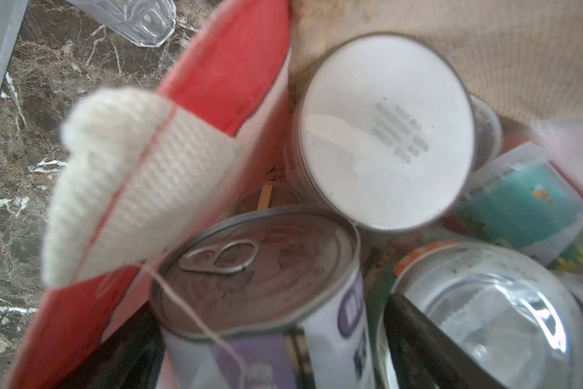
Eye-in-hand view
how far ahead along the gripper direction is the white-lidded jar located at (378,155)
Answer:
around 3.7 cm
What two moves in the plane normal to the approach direction would put the TCP in line with the white-lidded jar located at (378,155)?
Answer:
right 4.6 cm, up 4.5 cm
